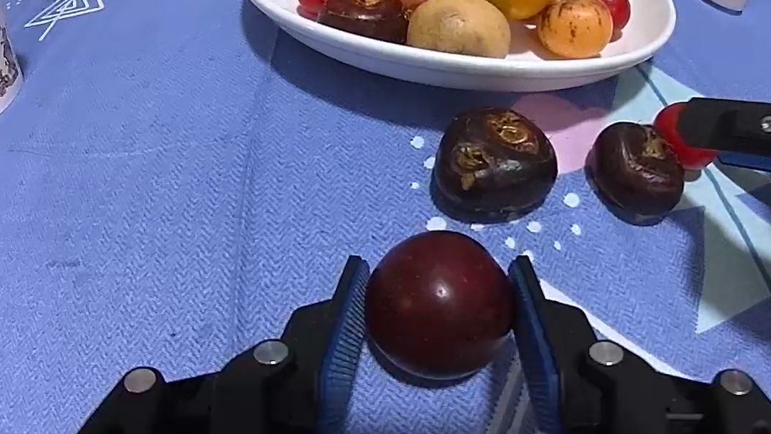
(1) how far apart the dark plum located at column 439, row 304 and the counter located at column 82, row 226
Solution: 0.142 m.
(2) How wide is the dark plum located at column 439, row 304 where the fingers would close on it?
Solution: 0.038 m.
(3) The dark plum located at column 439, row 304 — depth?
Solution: 0.099 m.
